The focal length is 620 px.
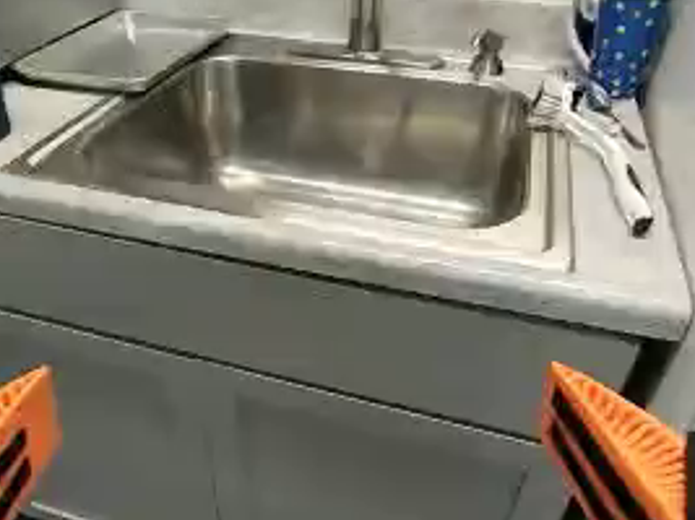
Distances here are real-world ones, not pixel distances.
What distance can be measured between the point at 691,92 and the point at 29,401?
2.401 ft

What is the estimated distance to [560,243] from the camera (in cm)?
62.2

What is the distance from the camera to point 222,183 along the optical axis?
1066mm

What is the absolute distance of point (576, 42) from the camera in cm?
93.9

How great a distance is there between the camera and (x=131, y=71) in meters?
0.951

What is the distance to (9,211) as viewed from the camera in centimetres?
69.5

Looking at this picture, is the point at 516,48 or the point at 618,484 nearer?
the point at 618,484

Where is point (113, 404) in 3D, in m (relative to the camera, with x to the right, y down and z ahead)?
(-0.334, 0.207, 0.868)

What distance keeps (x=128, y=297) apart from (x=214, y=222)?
0.571 ft

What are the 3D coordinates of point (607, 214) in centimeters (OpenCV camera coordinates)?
(26.5, -4.7, 66.2)

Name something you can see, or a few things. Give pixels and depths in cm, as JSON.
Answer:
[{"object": "likely cup", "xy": [636, 42], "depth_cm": 85.9}, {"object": "tray", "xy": [118, 53], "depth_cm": 100.4}, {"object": "sink", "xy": [337, 133], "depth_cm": 105.5}]

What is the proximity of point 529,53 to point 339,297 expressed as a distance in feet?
2.099

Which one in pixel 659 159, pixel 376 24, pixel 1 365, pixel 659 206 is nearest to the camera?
pixel 659 206

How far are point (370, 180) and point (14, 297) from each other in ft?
1.902

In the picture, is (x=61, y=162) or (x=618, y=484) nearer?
(x=618, y=484)

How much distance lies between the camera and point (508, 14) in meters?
1.025

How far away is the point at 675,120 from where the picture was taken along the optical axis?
0.731m

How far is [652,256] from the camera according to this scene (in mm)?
610
